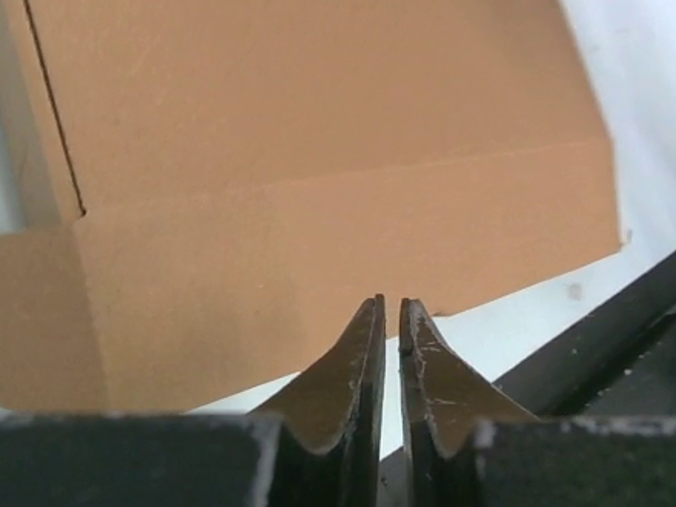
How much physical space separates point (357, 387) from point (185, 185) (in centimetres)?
11.2

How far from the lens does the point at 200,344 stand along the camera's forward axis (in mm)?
181

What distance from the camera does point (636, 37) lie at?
47.3 centimetres

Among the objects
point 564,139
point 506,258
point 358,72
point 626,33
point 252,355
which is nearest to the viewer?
point 252,355

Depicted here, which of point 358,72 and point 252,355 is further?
point 358,72

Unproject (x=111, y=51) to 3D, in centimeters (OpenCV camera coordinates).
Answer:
(-6.6, -5.9, 18.1)

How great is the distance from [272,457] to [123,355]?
0.467 feet

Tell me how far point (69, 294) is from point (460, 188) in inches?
5.85

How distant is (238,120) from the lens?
197 mm

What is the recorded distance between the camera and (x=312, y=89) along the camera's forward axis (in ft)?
0.706

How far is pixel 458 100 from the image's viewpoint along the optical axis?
25.3 cm

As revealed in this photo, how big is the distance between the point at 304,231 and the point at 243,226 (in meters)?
0.022

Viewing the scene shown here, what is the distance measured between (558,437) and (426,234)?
7.92 inches

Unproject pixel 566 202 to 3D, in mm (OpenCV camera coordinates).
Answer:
(110, -25, 279)

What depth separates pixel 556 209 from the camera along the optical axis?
0.275 metres

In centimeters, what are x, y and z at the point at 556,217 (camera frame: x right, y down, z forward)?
(10.3, -1.7, 27.5)

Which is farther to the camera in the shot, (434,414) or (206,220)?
(206,220)

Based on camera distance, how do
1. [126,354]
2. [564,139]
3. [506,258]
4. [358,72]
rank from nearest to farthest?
1. [126,354]
2. [358,72]
3. [506,258]
4. [564,139]

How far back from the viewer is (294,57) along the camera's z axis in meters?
0.215

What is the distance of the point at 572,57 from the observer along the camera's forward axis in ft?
0.997

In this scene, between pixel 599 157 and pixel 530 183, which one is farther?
pixel 599 157

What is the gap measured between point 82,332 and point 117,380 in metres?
0.016

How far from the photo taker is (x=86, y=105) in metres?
0.174
